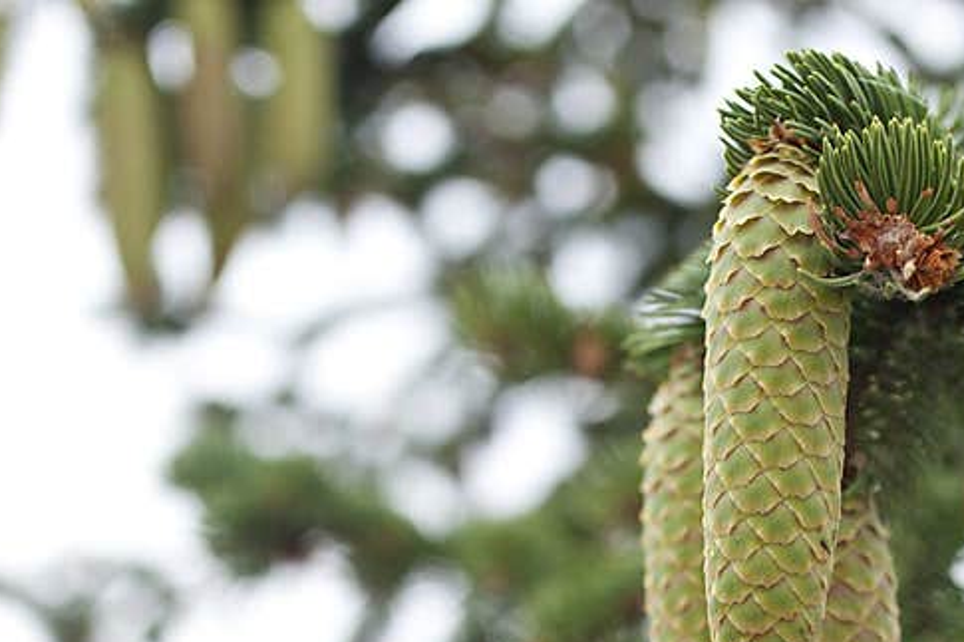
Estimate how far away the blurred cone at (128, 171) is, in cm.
221.1
